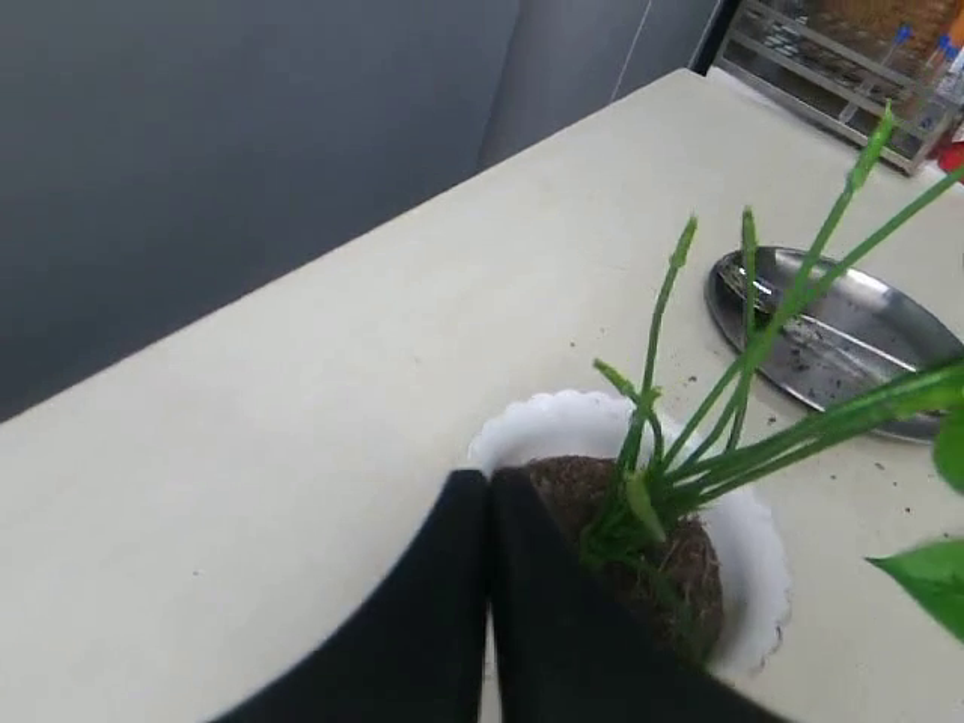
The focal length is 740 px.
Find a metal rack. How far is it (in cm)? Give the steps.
Location: (805, 59)
Opposite edges: (817, 122), (865, 32)
Size in the image = sqrt((865 - 817)^2 + (122 - 32)^2) = 102 px
Real size: about 11.5 cm
Distance from the camera = focal length * real size / size in the image = 740 * 11.5 / 102 = 83.4 cm
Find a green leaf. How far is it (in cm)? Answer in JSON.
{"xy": [928, 571], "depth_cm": 39.3}
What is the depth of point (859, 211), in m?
0.72
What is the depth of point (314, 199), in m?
0.91
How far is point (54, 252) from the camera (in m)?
0.64
